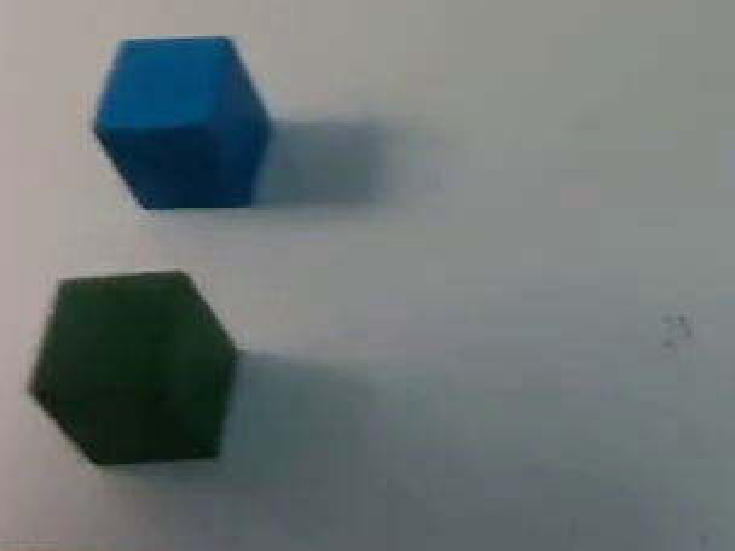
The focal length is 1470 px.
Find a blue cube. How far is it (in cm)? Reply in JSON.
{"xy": [182, 124], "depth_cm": 57.7}
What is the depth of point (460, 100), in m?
0.63
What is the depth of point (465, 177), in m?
0.60
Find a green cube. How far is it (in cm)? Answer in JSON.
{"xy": [139, 358], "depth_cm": 50.9}
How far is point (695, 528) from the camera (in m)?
0.49
